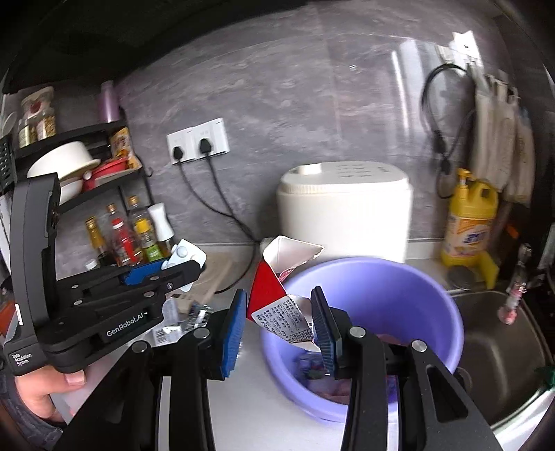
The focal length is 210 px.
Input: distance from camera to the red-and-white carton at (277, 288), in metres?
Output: 0.11 m
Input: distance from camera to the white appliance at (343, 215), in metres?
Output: 0.25 m
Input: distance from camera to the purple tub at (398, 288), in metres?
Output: 0.23 m
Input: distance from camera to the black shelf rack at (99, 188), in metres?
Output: 0.37 m
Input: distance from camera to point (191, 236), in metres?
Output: 0.62 m
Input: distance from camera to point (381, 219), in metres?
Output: 0.24 m
